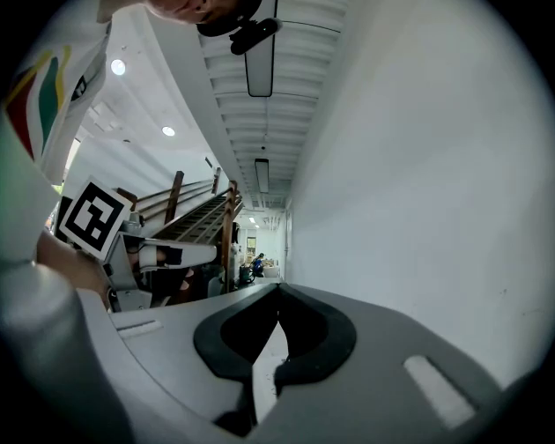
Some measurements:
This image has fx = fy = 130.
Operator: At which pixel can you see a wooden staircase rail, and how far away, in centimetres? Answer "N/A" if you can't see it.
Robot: [228, 227], 248 centimetres
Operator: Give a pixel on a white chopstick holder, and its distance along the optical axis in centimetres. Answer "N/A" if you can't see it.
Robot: N/A
